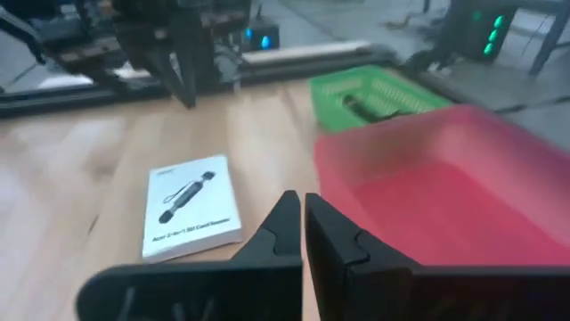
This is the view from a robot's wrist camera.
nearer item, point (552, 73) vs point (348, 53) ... point (348, 53)
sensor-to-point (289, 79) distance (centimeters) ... 55.1
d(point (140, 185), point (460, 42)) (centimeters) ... 357.6
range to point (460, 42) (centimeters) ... 300.8
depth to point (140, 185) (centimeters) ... 33.1
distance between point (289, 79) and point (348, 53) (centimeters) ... 15.7
